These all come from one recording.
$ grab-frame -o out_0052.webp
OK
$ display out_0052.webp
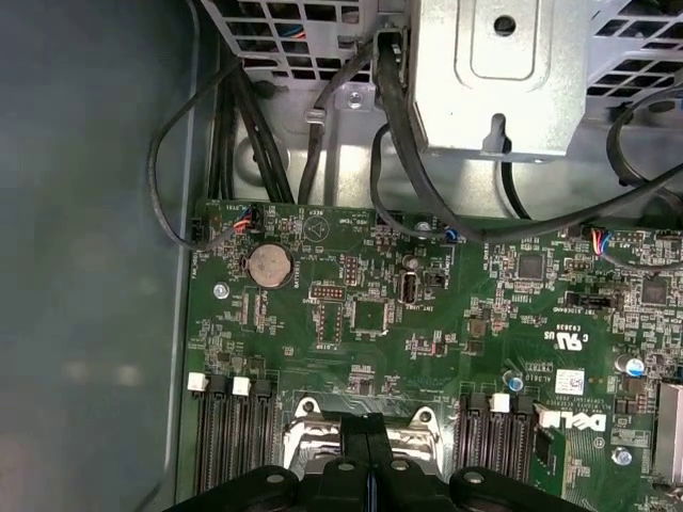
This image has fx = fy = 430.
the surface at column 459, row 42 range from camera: 4.7 inches
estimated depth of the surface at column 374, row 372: 8.0 inches
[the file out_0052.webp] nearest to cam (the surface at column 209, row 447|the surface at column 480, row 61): the surface at column 480, row 61
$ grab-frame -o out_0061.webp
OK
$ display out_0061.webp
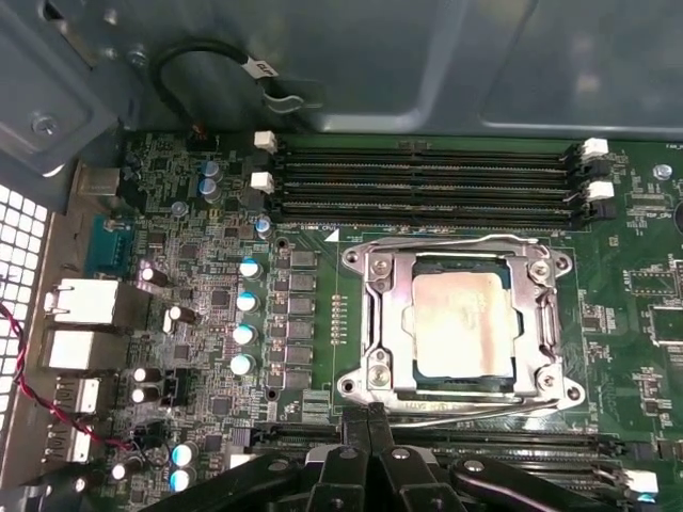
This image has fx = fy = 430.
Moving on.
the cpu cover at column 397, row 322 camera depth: 7.0 inches
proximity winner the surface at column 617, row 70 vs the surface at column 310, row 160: the surface at column 617, row 70
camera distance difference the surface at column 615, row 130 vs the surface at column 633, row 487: 1.8 inches
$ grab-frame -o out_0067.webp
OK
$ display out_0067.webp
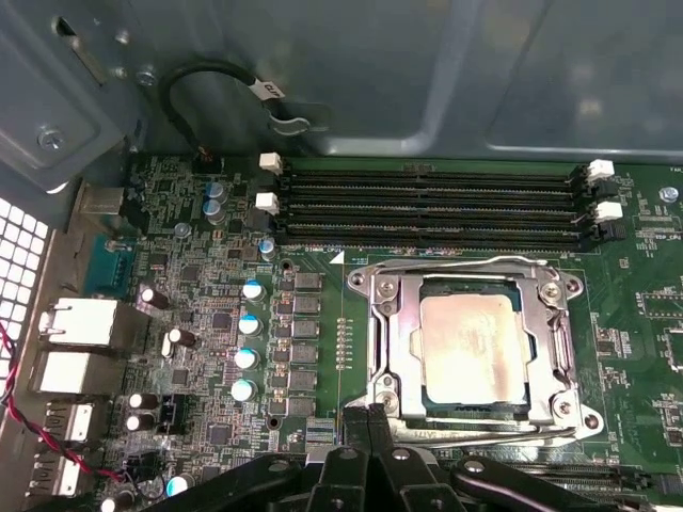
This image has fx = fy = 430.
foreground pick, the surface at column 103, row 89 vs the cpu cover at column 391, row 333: the surface at column 103, row 89
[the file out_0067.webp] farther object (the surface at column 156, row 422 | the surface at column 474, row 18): the surface at column 156, row 422
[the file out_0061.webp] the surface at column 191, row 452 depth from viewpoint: 6.6 inches
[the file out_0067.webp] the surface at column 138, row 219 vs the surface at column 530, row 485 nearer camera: the surface at column 530, row 485
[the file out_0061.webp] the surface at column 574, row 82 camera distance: 6.6 inches
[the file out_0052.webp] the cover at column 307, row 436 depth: 7.0 inches
